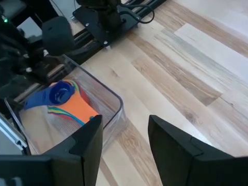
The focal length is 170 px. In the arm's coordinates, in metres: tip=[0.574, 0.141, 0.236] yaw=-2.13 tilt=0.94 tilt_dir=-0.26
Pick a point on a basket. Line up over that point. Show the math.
Basket: pixel (116, 103)
Spot straight below the gripper: (165, 164)
Gap right in the image ≈ -0.088 m
Gap up in the image ≈ 0.133 m
Image right, in the arm's axes = (cos(yaw), sin(yaw)) = (cos(-2.13), sin(-2.13)) = (-0.531, -0.848)
Image up, in the arm's axes = (-sin(yaw), cos(yaw)) = (0.848, -0.531)
Move = gap right * image right + gap up * image up = -0.088 * (-0.531, -0.848) + 0.133 * (0.848, -0.531) = (0.160, 0.004) m
Target = tip + move = (0.574, 0.141) + (0.160, 0.004) = (0.734, 0.145) m
Distance to move = sqrt(0.160^2 + 0.004^2) = 0.160 m
Lined up to begin with (within 0.02 m)? 0.160 >= 0.02, so no
